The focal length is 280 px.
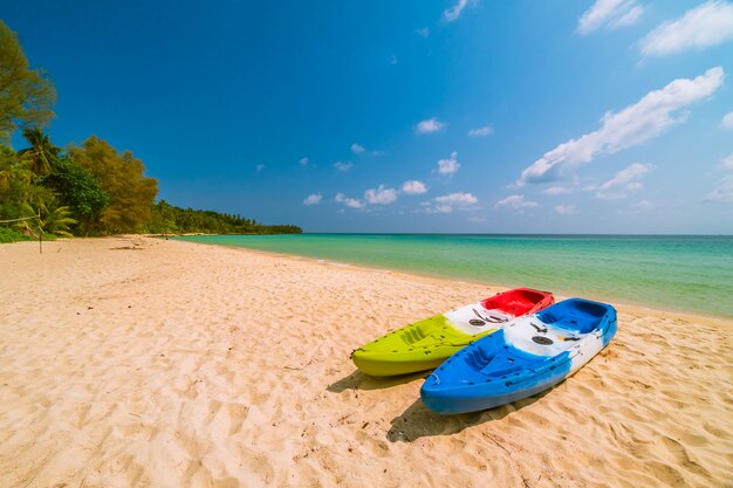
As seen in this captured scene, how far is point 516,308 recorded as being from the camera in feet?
20.6

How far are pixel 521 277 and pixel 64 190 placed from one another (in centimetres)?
4075

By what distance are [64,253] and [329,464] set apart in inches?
870

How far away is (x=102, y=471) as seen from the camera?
2.28 m

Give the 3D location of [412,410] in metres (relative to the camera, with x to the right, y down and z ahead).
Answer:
(0.55, 1.96, 3.29)

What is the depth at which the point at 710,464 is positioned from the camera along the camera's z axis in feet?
8.46

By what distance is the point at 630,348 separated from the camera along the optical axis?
5.14m

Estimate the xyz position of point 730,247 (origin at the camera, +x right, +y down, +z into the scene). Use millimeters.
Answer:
(56852, 549, 43531)

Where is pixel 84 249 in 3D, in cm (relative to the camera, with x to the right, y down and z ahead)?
(-1889, 39, 1867)

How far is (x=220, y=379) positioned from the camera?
381 centimetres

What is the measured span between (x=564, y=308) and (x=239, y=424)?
6.33 metres

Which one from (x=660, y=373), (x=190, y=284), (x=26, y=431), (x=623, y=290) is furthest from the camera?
(x=623, y=290)

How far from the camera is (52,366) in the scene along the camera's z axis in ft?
12.8

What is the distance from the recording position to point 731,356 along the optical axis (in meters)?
4.95

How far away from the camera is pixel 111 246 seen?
22.5 meters

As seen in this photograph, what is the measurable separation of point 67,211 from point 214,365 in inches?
1427

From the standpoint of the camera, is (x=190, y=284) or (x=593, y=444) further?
(x=190, y=284)

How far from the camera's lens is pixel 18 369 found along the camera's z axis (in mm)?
3793

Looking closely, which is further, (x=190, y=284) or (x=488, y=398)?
(x=190, y=284)

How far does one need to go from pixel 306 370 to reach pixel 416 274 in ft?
37.0

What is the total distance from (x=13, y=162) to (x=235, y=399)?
33.7 metres

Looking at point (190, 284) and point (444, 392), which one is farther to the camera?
point (190, 284)

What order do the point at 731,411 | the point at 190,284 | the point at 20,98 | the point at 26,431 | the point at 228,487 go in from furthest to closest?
the point at 20,98, the point at 190,284, the point at 731,411, the point at 26,431, the point at 228,487
